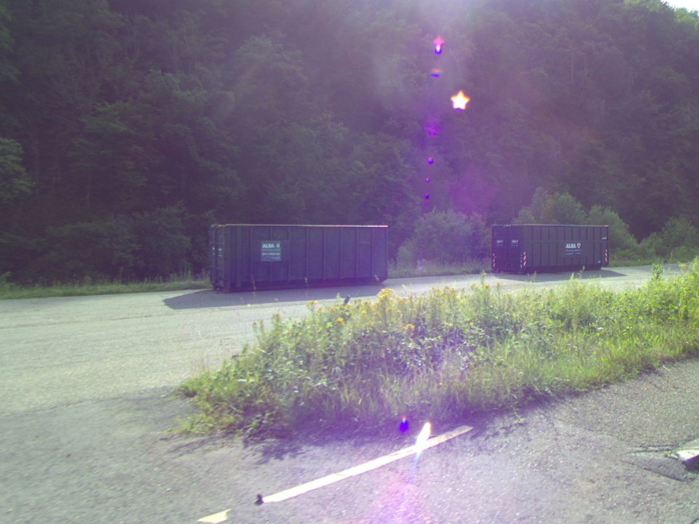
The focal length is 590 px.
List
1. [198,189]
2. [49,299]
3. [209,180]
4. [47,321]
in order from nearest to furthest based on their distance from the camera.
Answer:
[47,321] < [49,299] < [198,189] < [209,180]

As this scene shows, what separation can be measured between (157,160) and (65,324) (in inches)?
2250

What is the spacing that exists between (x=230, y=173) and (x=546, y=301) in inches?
2745

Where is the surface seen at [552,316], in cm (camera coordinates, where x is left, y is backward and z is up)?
(-241, -677, -63)

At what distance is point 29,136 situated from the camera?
2651 inches

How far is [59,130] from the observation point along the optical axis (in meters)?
73.4

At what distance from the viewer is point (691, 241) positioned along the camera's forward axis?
174 ft

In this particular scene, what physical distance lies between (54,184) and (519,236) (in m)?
58.3

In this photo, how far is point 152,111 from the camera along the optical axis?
247 ft

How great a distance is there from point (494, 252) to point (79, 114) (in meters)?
55.9

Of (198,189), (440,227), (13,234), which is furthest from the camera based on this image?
(198,189)

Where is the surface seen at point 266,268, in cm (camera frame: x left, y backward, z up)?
(316, -2350, -22)

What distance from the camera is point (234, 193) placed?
241 feet

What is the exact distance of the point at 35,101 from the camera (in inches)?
2569

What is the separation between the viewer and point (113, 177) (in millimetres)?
67198

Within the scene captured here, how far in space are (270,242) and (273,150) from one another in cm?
5837

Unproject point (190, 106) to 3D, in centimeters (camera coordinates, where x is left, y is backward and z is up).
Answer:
(1874, -7225, 1807)

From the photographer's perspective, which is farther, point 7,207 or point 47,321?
point 7,207

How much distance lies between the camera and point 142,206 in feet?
244

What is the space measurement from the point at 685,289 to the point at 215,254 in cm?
1873

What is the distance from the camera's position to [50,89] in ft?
239

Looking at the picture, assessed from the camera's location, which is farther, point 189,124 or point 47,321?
point 189,124

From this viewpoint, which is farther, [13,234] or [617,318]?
[13,234]
